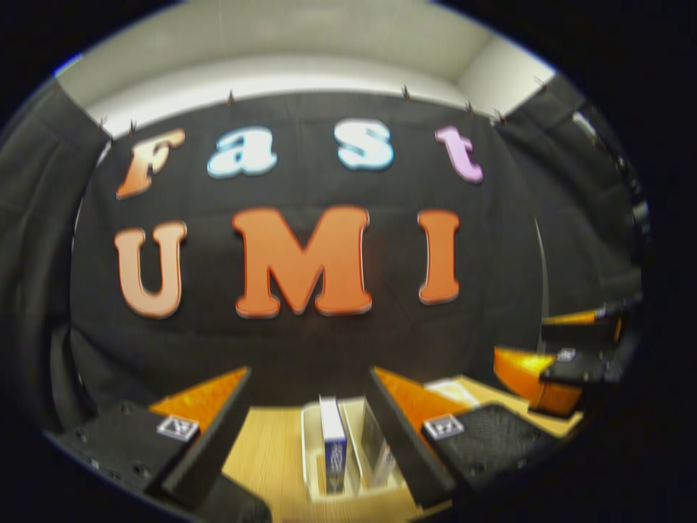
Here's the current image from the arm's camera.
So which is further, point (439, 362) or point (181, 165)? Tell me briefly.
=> Comparing point (439, 362) with point (181, 165), the object at greater depth is point (439, 362).
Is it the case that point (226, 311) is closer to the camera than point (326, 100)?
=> yes
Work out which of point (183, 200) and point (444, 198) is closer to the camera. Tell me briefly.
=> Looking at point (183, 200) and point (444, 198), the camera sits closer to point (183, 200).
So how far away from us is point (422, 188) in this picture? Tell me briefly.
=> Point (422, 188) has a depth from the camera of 702 mm.
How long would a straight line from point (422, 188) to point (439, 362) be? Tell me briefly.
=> The direct distance between point (422, 188) and point (439, 362) works out to 675 mm.
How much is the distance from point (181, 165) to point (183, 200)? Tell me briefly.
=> distance from point (181, 165) to point (183, 200) is roughly 168 mm
